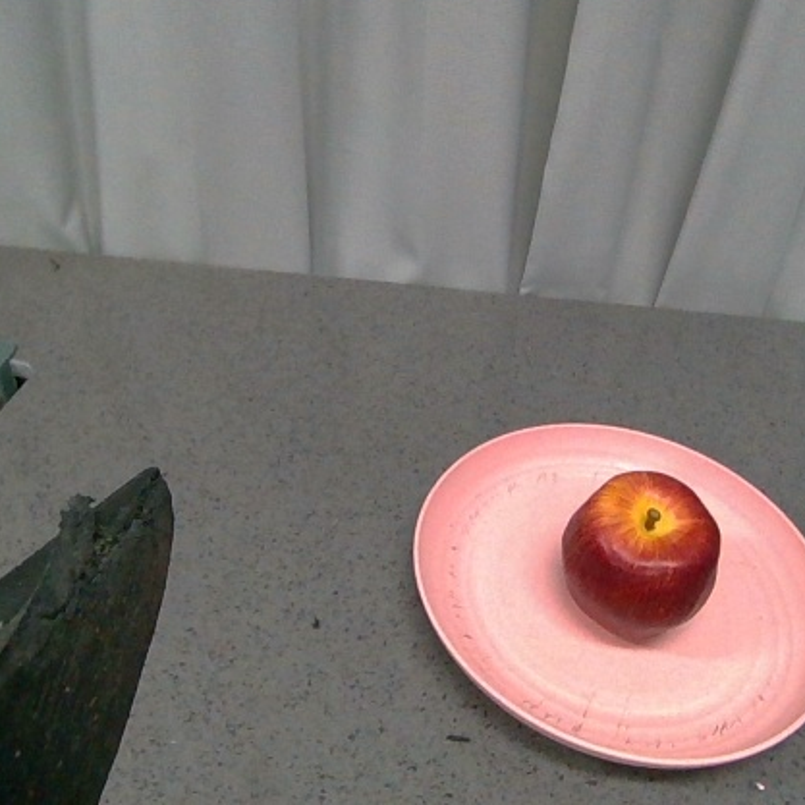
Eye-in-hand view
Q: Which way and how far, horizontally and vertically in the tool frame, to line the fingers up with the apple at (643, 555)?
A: Move the gripper 10.2 cm right and 20.5 cm down.
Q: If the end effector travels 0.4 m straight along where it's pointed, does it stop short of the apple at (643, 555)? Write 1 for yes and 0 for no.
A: 0
